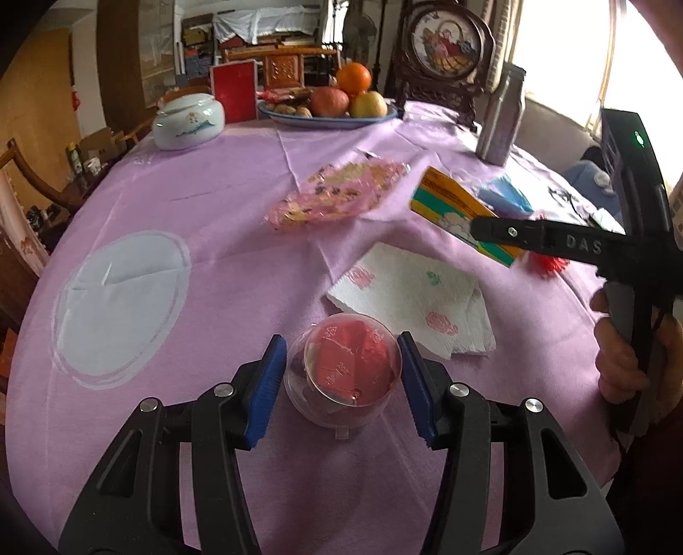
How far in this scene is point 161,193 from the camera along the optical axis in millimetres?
255

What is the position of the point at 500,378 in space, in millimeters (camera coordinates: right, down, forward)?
(102, 67, 136)

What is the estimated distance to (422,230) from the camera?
0.752ft

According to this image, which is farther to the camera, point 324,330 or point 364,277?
point 364,277

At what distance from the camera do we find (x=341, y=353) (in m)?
0.104

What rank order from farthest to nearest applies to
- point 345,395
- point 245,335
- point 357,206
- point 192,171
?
point 192,171, point 357,206, point 245,335, point 345,395

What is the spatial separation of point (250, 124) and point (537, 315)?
54.8cm

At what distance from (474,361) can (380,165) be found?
0.524 feet

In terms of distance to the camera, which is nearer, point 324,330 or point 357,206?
point 324,330

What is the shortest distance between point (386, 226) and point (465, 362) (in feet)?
0.436

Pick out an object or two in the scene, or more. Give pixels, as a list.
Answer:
- clear cup (344, 372)

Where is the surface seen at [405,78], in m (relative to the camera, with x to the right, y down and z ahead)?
(0.154, -0.469, 0.489)

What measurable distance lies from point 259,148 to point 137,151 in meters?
0.290

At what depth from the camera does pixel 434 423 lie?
6.4 centimetres

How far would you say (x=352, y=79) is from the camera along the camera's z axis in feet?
1.338

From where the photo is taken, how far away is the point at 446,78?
480mm

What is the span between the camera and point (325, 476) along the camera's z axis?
0.097m

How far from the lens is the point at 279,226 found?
0.207m
